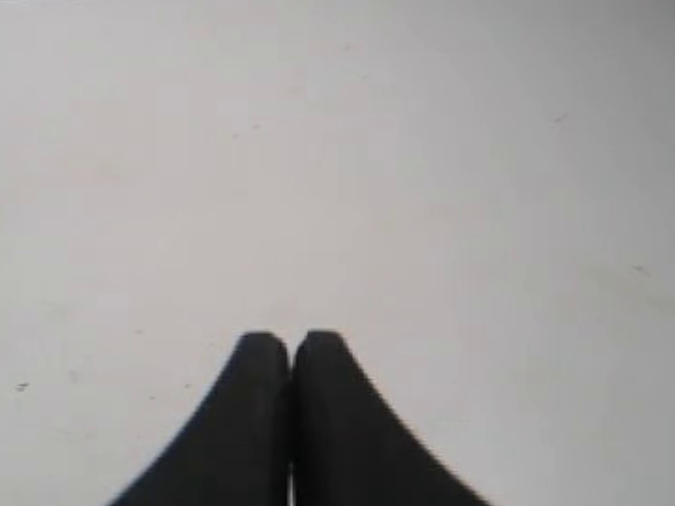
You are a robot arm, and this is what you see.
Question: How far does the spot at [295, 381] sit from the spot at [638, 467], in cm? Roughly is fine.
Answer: 26cm.

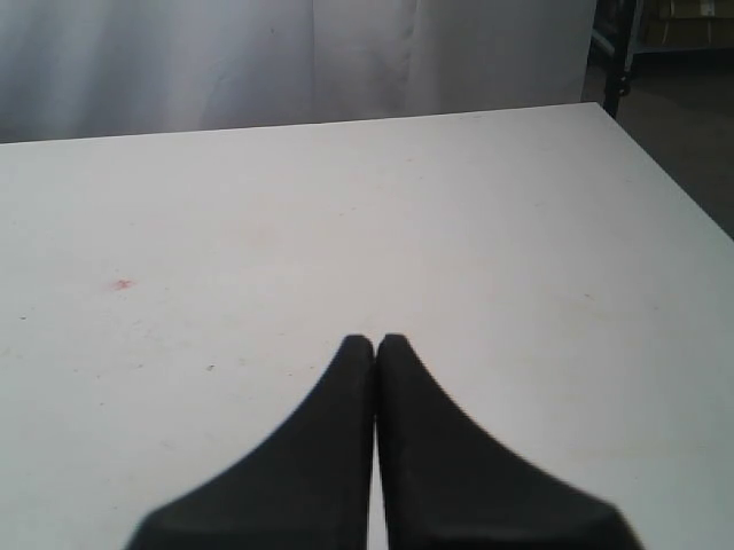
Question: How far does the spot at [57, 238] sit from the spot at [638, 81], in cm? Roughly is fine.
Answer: 266cm.

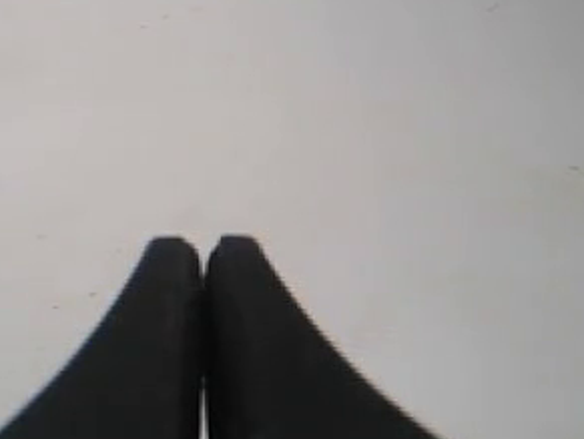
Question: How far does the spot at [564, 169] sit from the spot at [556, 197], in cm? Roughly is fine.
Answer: 2cm.

